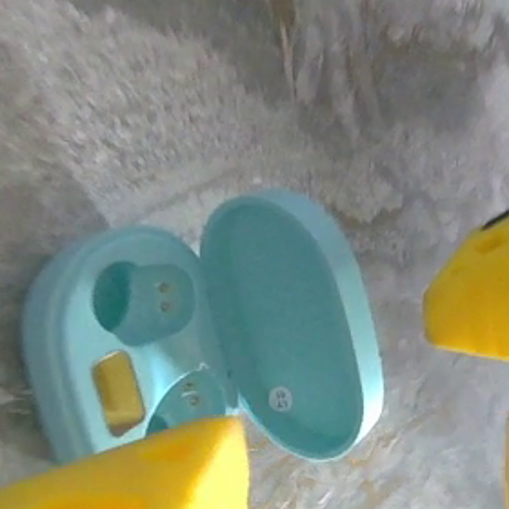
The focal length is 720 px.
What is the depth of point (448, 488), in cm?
26.2
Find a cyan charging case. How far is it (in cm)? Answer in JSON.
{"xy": [148, 337], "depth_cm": 14.6}
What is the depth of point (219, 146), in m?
0.19
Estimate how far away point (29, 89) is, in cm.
14.6
